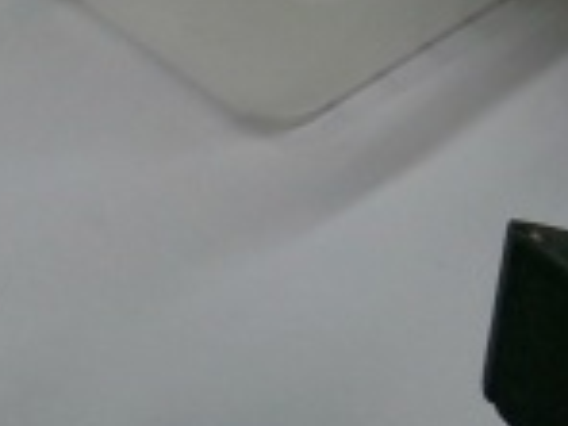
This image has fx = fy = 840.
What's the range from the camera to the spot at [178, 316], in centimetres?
roughly 20.5 cm
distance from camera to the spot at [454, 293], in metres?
roughly 0.227 m
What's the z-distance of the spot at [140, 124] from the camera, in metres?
roughly 0.249 m
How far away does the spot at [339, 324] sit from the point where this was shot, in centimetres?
roughly 21.3 cm
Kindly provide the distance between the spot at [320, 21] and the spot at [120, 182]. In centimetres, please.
roughly 6.9 cm
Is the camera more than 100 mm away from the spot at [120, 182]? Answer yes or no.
yes
